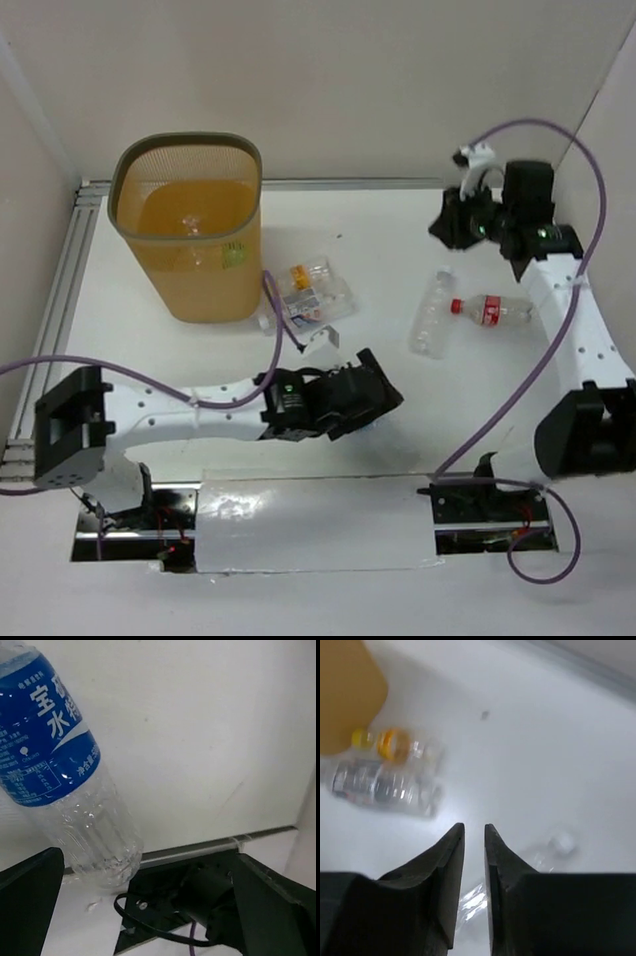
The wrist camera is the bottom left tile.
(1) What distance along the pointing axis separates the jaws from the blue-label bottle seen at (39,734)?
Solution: Roughly 0.056 metres.
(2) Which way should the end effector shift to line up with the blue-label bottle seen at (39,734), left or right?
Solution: Confirmed: left.
